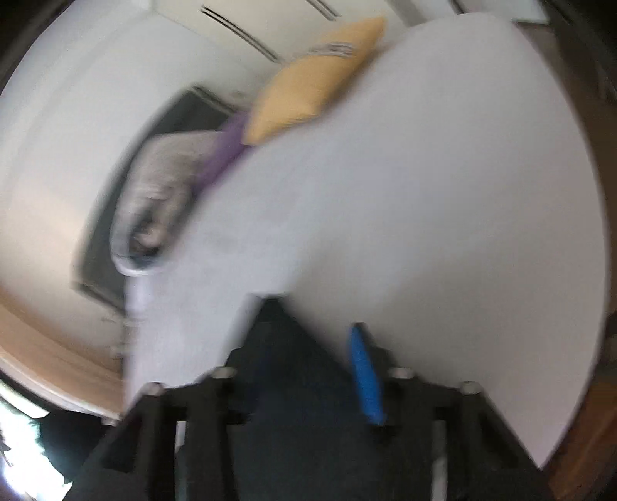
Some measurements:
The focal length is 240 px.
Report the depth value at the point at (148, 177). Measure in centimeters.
Roughly 85.2 cm.
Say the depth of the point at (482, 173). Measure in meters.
Roughly 0.140 m.
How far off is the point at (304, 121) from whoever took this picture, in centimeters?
Roughly 45.0 cm.
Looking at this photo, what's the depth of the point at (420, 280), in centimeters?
Roughly 14.8 cm.
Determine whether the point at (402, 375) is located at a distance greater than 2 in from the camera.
Yes.
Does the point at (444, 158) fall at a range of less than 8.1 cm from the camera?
No.
